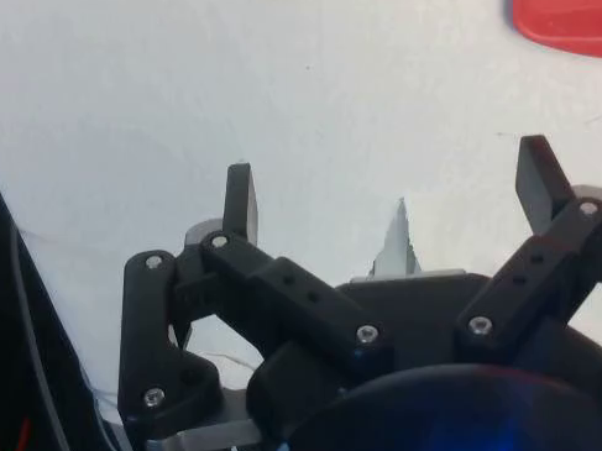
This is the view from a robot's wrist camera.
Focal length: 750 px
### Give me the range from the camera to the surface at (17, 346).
146.9 cm.

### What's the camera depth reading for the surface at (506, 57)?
59.9 cm.

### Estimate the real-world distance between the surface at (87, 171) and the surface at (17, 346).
91.7 cm.

